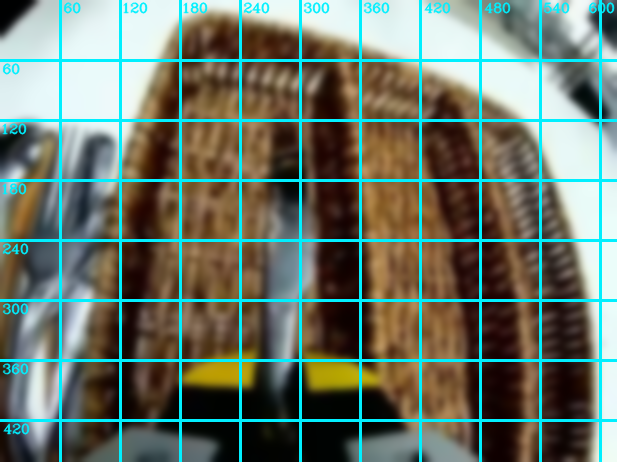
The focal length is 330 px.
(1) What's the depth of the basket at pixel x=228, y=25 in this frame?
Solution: 14.1 cm
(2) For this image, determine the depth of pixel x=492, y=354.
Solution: 14.0 cm
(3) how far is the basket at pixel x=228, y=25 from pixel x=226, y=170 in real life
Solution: 7.8 cm
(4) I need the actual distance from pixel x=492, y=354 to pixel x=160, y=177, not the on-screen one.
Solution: 18.4 cm
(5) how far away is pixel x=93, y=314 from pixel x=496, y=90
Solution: 43.9 cm
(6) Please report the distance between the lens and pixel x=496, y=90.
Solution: 33.3 cm
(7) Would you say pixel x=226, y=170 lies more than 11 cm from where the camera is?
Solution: yes
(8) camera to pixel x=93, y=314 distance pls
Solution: 7.2 cm
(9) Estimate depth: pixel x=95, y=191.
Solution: 12.8 cm
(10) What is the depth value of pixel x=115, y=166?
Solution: 13.8 cm
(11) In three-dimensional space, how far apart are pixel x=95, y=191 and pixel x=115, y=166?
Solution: 1.7 cm
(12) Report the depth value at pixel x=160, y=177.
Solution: 13.5 cm
